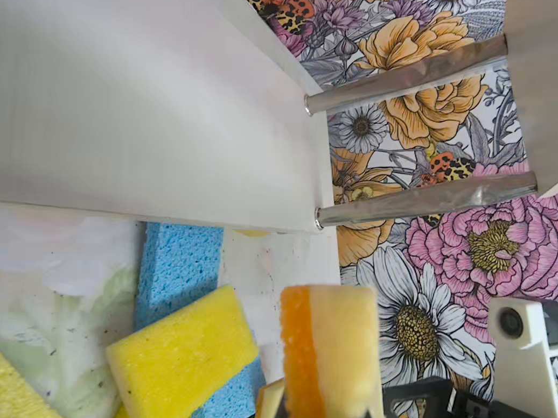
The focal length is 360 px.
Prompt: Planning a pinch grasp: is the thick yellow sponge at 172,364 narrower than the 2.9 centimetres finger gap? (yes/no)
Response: no

